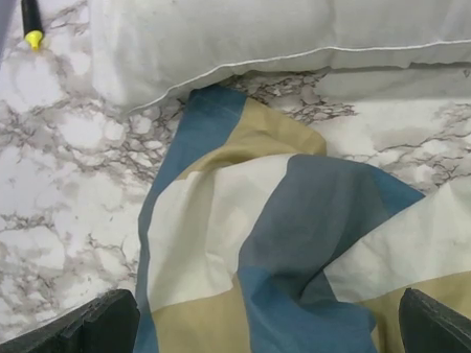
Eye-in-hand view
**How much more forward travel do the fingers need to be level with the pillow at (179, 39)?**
29.3 centimetres from the fingertips.

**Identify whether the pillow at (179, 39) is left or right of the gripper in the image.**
I'm going with left.

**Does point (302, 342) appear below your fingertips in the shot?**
Yes.

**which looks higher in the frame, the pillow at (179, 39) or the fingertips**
In the frame, the pillow at (179, 39) appears higher than the fingertips.

